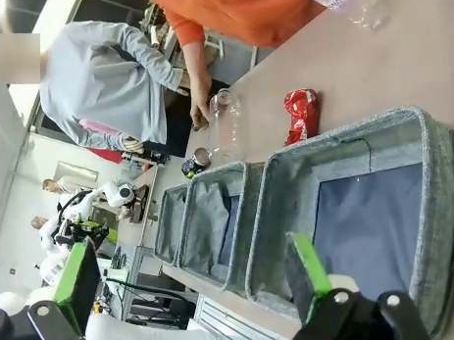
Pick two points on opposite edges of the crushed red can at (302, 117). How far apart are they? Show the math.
Physical span: about 4.7 cm
Edges: (291, 117), (319, 117)
Apparent span = 319 - 291 = 28 px
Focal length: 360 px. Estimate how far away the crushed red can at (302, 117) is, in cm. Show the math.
Depth = focal length * physical span / apparent span = 360 * 4.7 / 28 = 60.4 cm
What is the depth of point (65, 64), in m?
1.253
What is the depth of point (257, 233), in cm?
49.6
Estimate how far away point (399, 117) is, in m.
0.297
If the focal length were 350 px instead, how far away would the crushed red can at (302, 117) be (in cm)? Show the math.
Depth = focal length * physical span / apparent span = 350 * 4.7 / 28 = 58.8 cm
